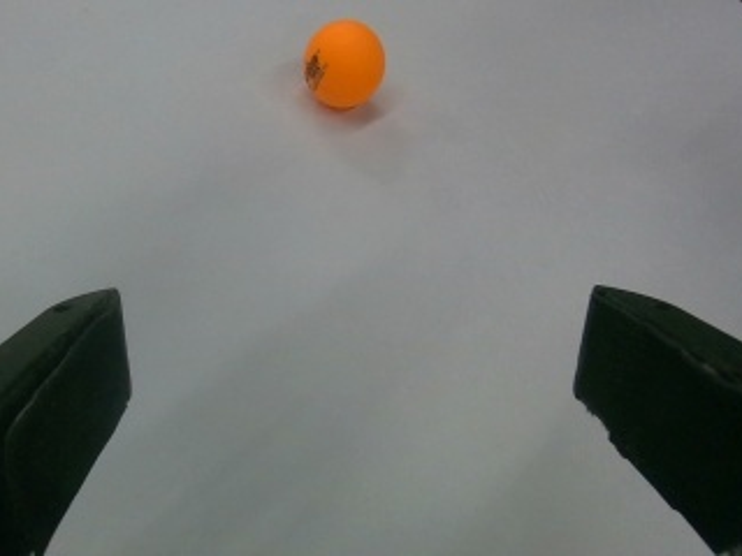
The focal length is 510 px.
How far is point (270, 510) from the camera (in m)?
0.157
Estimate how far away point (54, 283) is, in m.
0.190
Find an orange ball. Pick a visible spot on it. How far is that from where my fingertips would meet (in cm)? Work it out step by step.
Where the fingertips would meet: pixel (344, 311), depth ≈ 11.4 cm
Orange ball: pixel (344, 52), depth ≈ 23.0 cm
Ahead = object depth - fingertip depth = 23.0 - 11.4 = 11.6 cm
Right of the fingertips ≈ 1.0 cm
Down from the fingertips ≈ -11.1 cm
Total distance = √(ahead² + right² + down²) = √(11.6² + 1.0² + (-11.1)²) = 16.1 cm
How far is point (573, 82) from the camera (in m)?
0.294
